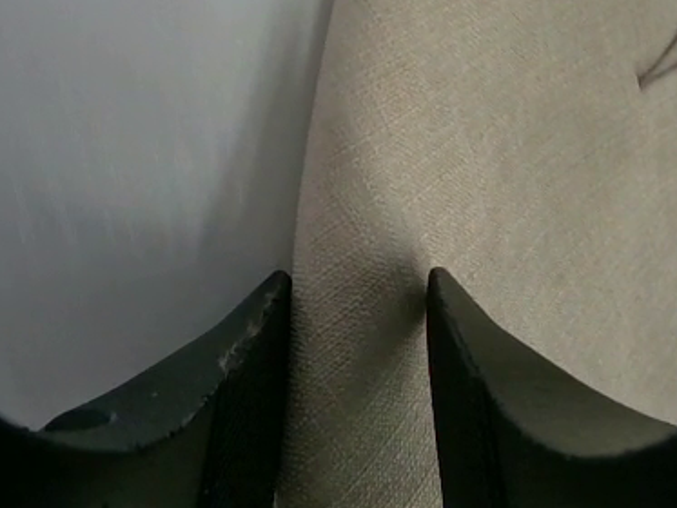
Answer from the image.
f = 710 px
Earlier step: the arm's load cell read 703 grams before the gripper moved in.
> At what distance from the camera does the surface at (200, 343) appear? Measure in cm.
10.6
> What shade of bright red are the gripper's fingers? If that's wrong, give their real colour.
Black.
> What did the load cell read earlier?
The load cell read 703 grams.
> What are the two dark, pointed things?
Fingers
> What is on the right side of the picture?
It is a piece of beige woven fabric.
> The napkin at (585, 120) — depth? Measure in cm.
19.1
